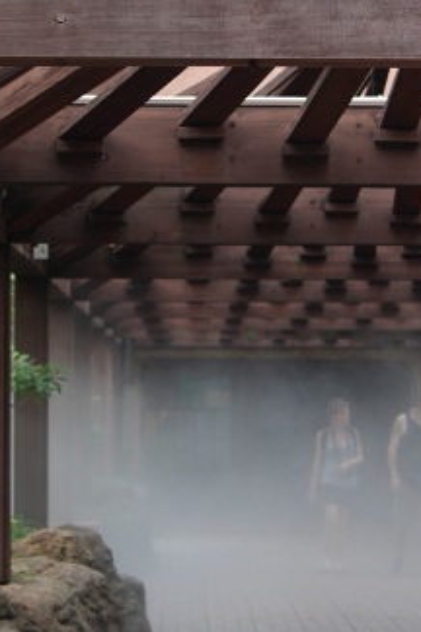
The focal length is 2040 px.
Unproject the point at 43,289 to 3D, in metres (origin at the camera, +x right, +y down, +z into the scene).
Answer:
(-1.27, -0.20, 15.49)

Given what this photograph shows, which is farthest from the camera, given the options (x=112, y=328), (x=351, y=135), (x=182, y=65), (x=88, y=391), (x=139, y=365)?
(x=139, y=365)

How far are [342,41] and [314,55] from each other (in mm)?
93

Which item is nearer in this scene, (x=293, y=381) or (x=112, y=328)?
(x=112, y=328)

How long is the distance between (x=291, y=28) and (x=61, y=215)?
6.29 meters

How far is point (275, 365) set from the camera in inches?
1356

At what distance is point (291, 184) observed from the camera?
10.1 m

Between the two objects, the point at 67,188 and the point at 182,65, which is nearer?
the point at 182,65

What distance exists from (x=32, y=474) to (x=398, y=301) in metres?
4.24

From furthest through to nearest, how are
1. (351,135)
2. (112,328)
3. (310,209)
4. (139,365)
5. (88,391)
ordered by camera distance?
(139,365) > (112,328) > (88,391) > (310,209) > (351,135)

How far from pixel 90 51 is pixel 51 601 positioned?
5.71 metres

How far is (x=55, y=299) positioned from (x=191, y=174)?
7.77 meters

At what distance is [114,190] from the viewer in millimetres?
11897

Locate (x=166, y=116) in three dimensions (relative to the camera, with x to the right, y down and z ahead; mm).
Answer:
(-216, -986, 10025)

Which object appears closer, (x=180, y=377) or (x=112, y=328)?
(x=112, y=328)

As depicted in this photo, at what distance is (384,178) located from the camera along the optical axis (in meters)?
10.1

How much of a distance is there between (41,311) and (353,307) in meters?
6.66

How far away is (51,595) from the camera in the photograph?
11.4 m

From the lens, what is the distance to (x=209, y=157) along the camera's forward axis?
1003 cm

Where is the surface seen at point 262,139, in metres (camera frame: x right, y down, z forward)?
(0.25, -0.87, 10.02)

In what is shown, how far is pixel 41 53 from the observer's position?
6.12 m

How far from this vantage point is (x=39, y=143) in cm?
993

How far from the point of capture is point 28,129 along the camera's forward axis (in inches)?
365
